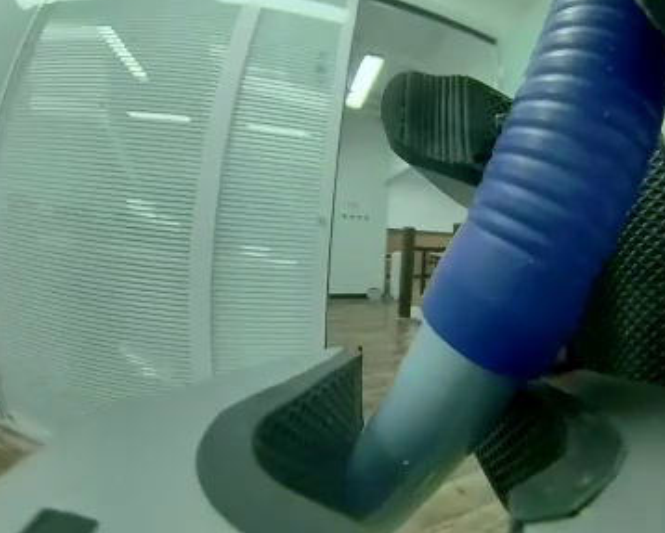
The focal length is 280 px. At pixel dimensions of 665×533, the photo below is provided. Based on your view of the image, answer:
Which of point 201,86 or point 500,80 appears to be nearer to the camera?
point 201,86

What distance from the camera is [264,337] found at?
118.8 centimetres

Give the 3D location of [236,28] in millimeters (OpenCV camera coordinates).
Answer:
(-491, -1014, 980)

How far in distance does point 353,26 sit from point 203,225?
1.145m

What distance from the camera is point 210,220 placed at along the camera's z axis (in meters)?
1.094

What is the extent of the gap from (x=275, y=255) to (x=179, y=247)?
383 millimetres

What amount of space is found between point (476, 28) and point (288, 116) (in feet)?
4.099

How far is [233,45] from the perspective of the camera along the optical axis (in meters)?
0.992

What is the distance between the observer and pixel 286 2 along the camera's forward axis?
3.246ft

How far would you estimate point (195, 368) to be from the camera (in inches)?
45.56

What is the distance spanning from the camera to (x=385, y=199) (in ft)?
15.558

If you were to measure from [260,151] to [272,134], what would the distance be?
0.276ft

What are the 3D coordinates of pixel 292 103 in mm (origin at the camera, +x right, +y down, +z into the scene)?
(-197, -680, 1076)

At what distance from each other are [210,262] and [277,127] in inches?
23.87

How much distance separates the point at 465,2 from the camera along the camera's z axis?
1.076 m

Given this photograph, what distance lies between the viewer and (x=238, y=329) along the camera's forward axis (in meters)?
1.168

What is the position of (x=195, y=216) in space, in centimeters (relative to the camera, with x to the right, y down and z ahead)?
(-54.1, -17.8, 108.3)

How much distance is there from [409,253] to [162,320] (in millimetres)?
3443

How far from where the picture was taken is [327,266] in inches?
46.85
